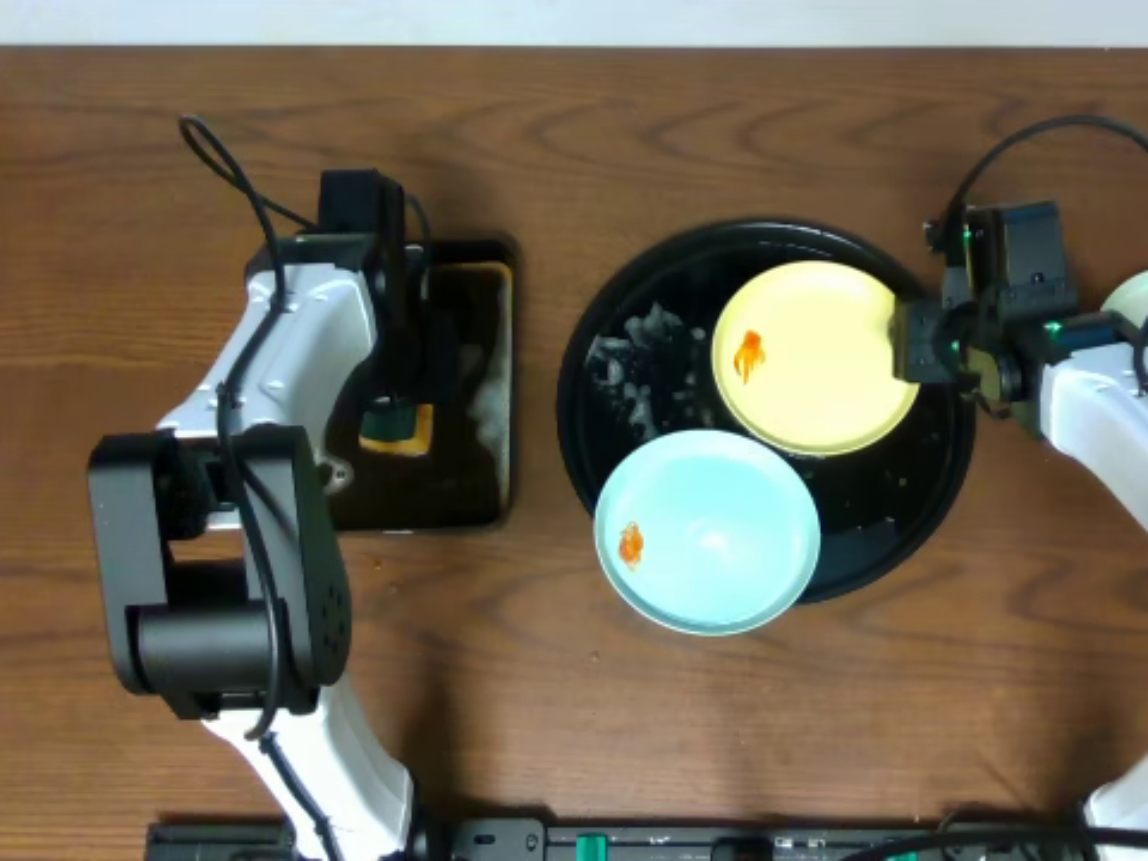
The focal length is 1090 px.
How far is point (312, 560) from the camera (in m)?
0.501
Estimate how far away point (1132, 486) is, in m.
0.563
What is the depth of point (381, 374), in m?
0.795
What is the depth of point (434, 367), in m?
0.843
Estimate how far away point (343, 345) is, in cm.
62.5
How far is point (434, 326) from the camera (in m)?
0.850
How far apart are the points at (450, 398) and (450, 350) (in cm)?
3.9
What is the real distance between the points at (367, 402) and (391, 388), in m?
0.029
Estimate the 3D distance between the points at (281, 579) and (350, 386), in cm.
37.3
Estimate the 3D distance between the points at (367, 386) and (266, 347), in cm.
27.1
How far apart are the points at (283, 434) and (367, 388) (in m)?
0.350
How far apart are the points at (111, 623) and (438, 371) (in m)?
0.383
